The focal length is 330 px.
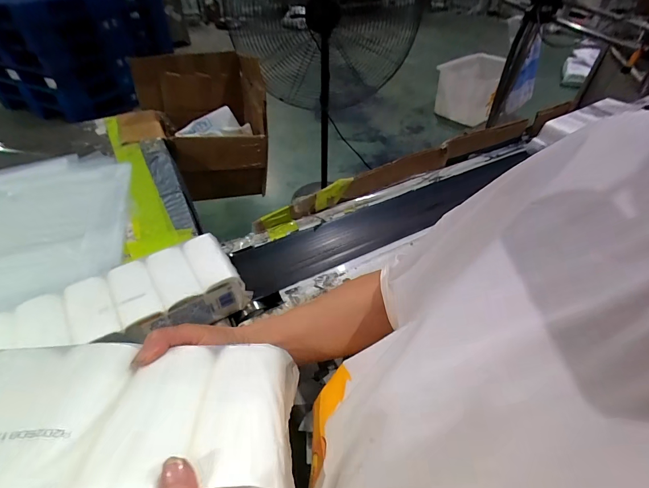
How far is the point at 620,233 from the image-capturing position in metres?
0.150

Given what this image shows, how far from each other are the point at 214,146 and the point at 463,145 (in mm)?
880

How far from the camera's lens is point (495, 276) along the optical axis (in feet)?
0.573

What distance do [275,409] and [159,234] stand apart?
62.5 centimetres

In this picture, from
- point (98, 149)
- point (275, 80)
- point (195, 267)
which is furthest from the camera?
point (275, 80)

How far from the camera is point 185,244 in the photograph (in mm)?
600

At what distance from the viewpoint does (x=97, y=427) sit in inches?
8.51

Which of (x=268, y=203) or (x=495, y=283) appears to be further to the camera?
(x=268, y=203)

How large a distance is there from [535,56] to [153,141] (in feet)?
5.028

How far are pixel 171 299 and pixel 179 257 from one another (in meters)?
0.087

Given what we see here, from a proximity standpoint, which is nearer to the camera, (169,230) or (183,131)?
(169,230)

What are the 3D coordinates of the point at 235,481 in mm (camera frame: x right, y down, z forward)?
(-51, 135, 187)

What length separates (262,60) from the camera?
5.923 feet

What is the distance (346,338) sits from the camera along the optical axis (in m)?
0.360

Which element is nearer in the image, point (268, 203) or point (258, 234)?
point (258, 234)

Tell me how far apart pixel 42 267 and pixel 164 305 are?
33.4cm

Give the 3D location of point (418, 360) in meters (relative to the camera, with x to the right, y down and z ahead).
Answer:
(0.050, 0.062, 0.176)

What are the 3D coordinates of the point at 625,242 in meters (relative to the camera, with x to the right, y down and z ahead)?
(0.135, -0.001, 0.147)

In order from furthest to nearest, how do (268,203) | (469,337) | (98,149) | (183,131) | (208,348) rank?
(268,203) → (183,131) → (98,149) → (208,348) → (469,337)

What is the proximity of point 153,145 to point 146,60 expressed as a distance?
0.323m

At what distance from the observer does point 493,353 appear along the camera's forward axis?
0.153 meters

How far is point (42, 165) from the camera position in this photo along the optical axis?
90.7 cm

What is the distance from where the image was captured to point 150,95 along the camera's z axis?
4.065 feet
